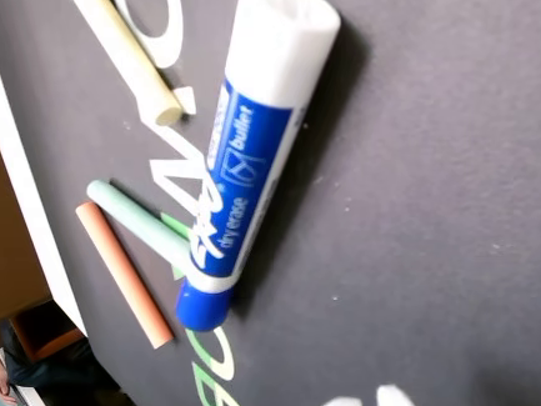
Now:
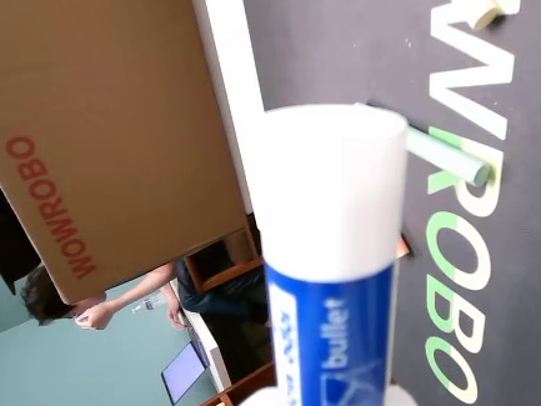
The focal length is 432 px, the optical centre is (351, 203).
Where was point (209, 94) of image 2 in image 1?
out of view
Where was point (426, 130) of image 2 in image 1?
[159, 216]
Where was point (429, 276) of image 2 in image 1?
[194, 364]
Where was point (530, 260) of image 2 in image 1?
[257, 352]
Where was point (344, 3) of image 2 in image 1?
[72, 76]
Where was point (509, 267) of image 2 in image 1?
[244, 359]
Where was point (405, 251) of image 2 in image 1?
[170, 336]
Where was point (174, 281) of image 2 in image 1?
[0, 351]
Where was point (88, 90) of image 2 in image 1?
out of view
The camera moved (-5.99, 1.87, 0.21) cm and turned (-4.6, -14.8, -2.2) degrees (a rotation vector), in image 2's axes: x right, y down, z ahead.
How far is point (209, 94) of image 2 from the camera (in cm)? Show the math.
Match in image 1: out of view, so can't triangulate
Estimated depth ≈ 42.5 cm
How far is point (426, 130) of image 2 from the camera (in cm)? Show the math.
Match in image 1: (159, 216)
Lens distortion: small
Corrected for the turn = (159, 216) rotated by (4.6, 14.8, 2.2) degrees = (281, 177)
Shift in x = 281 − 426 = -145 px
Pixels from centre = 281 − 351 = -70 px
Depth = (focal length × move right − pixels from centre × move ahead) / shift = (432 × (-5.99) − (-70) × 0.21) / (-145) = (-2587.68 − (-14.7)) / (-145) = -2572.98 / (-145) = 17.7 cm
